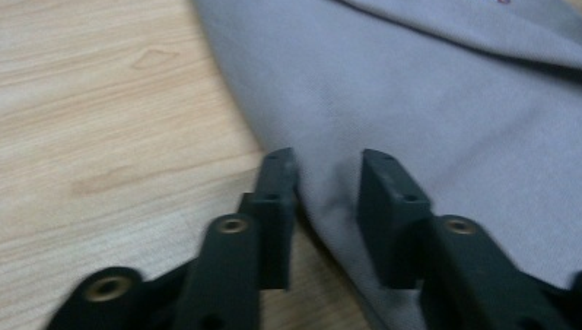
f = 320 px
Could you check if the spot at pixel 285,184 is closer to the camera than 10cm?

yes

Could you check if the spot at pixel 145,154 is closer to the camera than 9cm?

no

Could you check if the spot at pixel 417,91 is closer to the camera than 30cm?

yes

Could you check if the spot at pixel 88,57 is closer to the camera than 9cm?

no

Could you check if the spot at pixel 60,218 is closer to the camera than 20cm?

yes

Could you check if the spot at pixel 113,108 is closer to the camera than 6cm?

no

